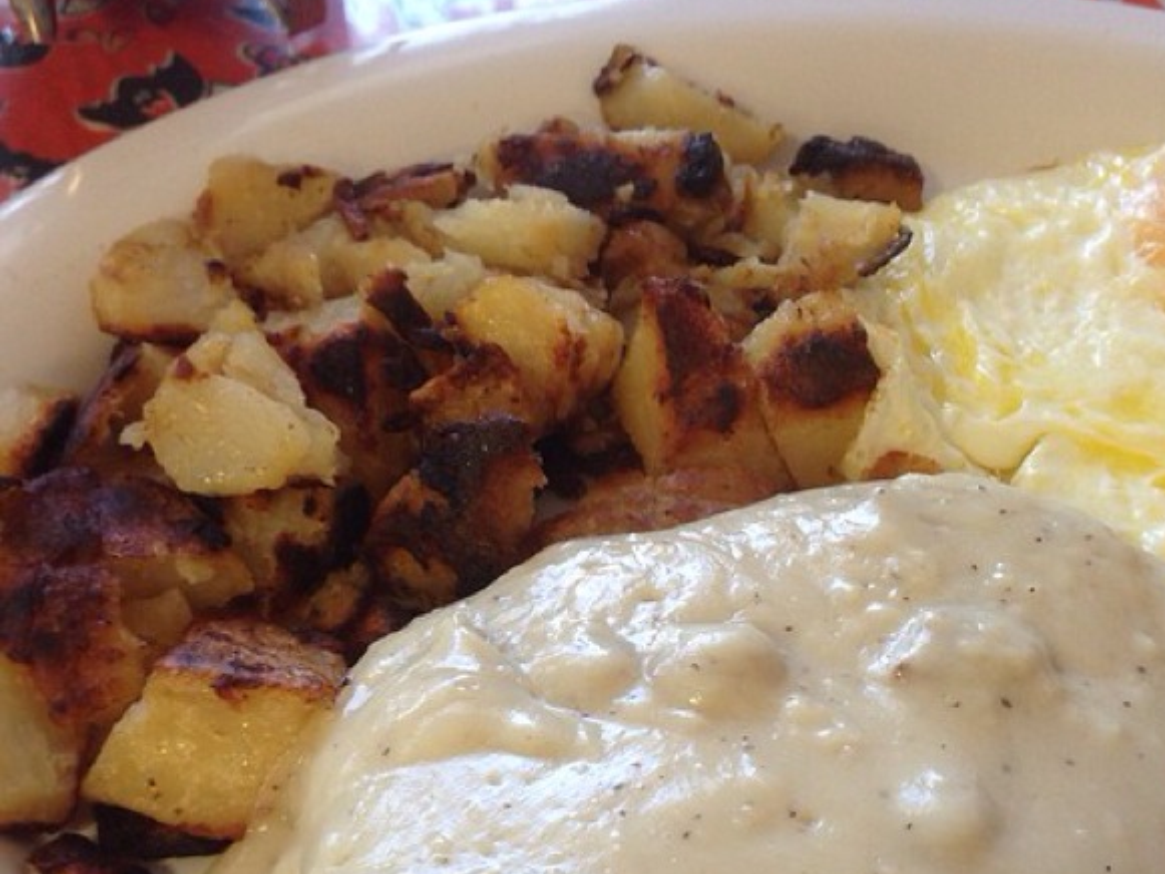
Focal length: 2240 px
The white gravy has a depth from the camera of 32 centimeters.
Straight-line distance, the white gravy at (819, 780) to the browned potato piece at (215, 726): 10 centimeters.
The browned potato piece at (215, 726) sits 35 centimeters from the camera.
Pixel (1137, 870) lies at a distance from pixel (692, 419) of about 12 centimeters.
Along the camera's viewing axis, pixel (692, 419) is 39 centimeters out.
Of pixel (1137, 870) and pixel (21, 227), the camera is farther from pixel (21, 227).
